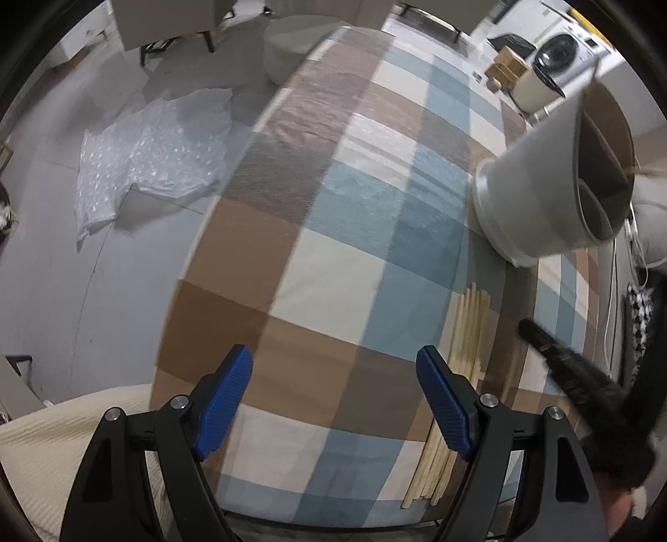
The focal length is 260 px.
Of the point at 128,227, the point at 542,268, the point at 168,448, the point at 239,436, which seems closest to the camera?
the point at 168,448

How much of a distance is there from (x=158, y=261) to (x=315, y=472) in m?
0.50

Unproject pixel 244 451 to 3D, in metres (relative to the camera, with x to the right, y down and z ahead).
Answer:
(-0.061, 0.116, 0.143)

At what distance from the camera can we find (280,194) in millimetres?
171

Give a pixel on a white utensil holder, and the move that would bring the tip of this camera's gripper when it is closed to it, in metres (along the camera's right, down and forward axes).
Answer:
(538, 188), offset (0.148, -0.104, 0.000)

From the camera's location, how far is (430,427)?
17.6 centimetres

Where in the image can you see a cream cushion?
[41,437]

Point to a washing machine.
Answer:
(558,50)

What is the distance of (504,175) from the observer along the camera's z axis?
0.534 feet

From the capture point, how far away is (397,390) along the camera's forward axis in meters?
0.17

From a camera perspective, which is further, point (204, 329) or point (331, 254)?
point (331, 254)

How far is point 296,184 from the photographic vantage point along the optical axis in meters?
0.17

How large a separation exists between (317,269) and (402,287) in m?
0.06

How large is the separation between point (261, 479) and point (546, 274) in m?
0.36

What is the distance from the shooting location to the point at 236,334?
0.15 metres

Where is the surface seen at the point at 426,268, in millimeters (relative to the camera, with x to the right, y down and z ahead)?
(72, -12, 190)

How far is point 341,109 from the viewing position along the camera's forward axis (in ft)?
0.63

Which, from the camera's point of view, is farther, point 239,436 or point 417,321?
point 417,321

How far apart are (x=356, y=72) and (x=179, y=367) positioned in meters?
0.31

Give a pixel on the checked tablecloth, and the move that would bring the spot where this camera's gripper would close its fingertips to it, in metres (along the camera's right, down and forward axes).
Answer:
(333, 208), offset (0.001, -0.089, 0.048)

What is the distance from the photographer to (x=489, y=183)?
184 millimetres
